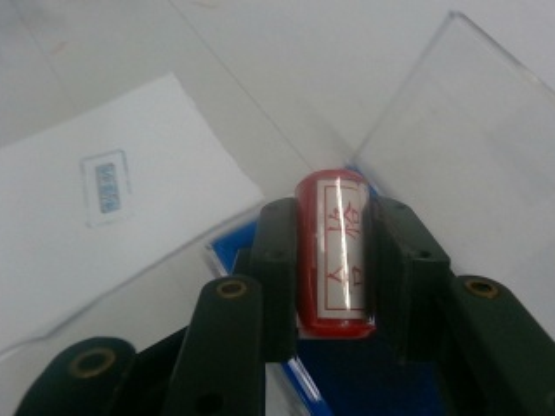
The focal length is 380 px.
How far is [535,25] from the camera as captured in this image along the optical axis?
0.261 m

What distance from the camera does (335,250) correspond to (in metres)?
0.090

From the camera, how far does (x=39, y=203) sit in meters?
0.204

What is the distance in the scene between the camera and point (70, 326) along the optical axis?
0.584 feet

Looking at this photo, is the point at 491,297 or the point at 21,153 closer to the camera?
the point at 491,297

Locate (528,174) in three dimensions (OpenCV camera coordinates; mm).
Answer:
(141, -19, 202)

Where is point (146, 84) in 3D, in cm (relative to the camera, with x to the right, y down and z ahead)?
(-8.1, -7.8, 24.0)

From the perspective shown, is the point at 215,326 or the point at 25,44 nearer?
the point at 215,326

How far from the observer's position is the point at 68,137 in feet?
0.731

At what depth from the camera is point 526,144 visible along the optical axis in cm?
19.2

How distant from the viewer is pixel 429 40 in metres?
0.254

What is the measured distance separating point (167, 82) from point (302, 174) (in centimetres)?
10.7

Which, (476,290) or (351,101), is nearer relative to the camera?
(476,290)

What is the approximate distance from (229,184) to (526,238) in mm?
161

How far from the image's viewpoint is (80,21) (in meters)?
0.266

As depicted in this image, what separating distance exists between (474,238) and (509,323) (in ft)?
0.487

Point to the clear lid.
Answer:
[495, 182]

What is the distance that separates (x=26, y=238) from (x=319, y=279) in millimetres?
173
